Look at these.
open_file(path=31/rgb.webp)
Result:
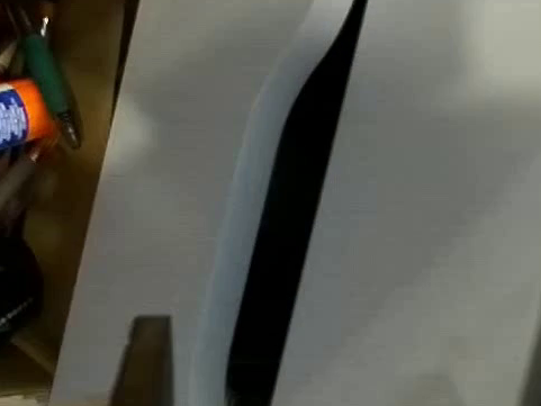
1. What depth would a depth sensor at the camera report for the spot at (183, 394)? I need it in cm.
27.3 cm
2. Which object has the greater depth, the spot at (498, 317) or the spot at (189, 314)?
The spot at (189, 314)
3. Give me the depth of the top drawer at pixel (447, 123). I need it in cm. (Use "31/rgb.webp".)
24.3 cm
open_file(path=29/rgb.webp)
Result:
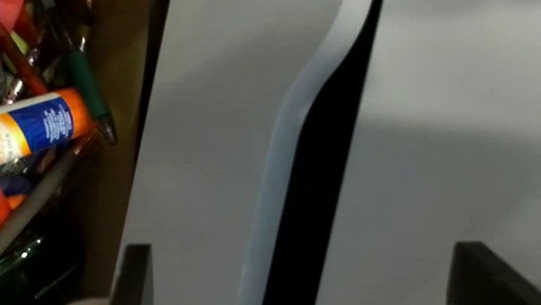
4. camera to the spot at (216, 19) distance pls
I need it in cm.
24.9 cm
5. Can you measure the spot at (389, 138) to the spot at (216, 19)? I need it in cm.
9.5 cm
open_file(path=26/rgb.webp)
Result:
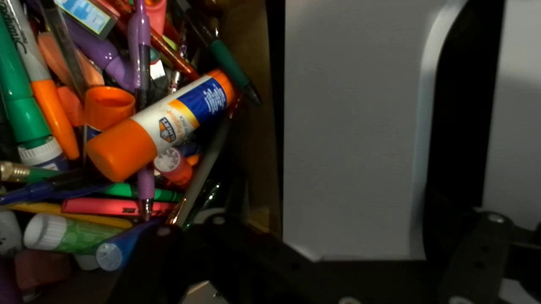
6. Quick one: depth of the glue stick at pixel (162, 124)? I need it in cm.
18.0 cm
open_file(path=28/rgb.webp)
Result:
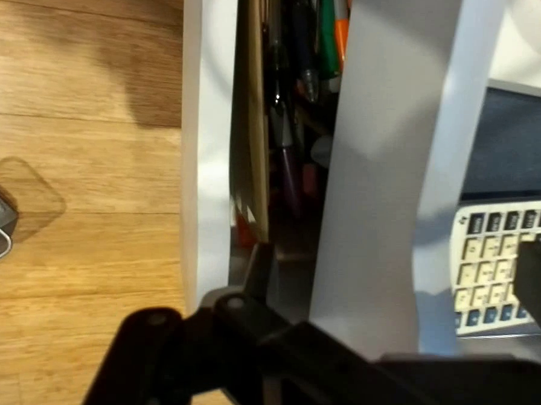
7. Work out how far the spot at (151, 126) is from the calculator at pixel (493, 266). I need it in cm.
54.1 cm
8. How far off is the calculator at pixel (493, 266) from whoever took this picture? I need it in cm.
20.9 cm
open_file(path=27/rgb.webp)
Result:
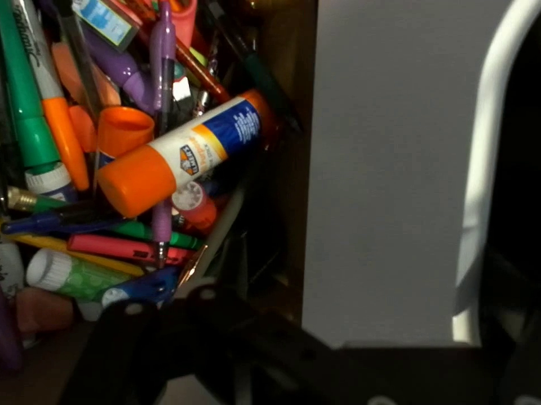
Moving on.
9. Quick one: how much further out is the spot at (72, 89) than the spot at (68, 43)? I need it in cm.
3.4 cm
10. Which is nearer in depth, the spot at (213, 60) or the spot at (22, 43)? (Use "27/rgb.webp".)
The spot at (22, 43)
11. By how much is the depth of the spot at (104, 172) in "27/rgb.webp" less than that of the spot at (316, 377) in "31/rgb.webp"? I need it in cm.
6.8 cm
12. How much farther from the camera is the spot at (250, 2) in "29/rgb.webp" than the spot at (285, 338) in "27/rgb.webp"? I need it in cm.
14.8 cm
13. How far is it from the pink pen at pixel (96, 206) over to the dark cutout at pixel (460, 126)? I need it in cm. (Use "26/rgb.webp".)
20.6 cm
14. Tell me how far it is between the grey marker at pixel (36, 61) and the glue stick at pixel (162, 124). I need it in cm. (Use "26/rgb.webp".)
8.1 cm
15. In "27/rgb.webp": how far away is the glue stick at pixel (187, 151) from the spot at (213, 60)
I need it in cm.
7.8 cm
